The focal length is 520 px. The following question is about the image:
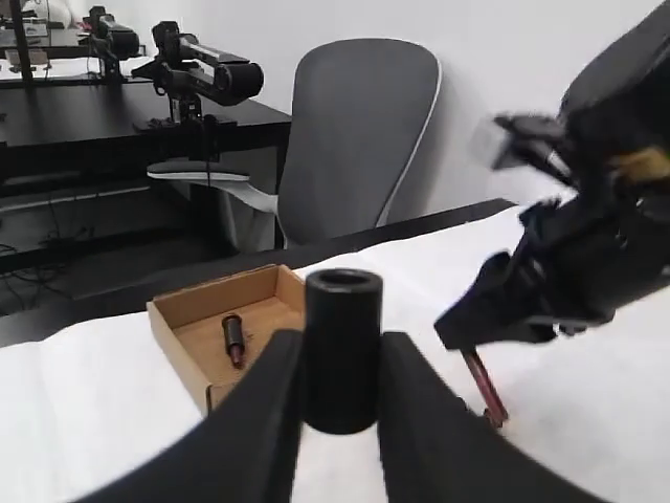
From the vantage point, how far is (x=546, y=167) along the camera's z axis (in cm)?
28.2

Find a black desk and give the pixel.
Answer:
[104,117]

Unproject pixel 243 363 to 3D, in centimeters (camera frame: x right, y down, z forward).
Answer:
(-8.9, 12.8, 49.7)

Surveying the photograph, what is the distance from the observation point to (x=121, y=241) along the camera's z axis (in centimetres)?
216.2

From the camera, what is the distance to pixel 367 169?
108.4 centimetres

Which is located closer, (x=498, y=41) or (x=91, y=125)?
(x=498, y=41)

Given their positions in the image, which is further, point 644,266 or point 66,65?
point 66,65

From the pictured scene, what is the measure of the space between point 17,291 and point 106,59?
0.903 meters

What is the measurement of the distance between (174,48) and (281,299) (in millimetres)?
934

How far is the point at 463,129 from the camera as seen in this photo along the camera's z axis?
103.1 centimetres

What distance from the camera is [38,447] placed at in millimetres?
397

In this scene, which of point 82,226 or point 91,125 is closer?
point 91,125

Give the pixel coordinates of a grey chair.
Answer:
(355, 137)

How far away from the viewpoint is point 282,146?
4.984 feet

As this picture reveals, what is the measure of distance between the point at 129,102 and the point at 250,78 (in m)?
0.684

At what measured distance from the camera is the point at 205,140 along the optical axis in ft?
4.372

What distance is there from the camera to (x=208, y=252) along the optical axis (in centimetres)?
219.3

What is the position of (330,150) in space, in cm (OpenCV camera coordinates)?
(-1.3, -18.1, 118.8)

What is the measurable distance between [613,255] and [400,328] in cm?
33.6
